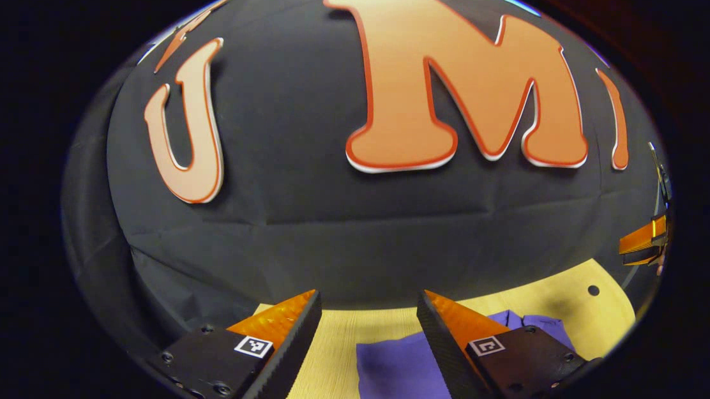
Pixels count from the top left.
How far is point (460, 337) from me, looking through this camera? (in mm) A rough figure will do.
Roughly 68mm.
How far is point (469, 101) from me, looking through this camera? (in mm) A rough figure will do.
Roughly 181mm.
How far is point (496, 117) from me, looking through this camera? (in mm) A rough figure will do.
Roughly 180mm.
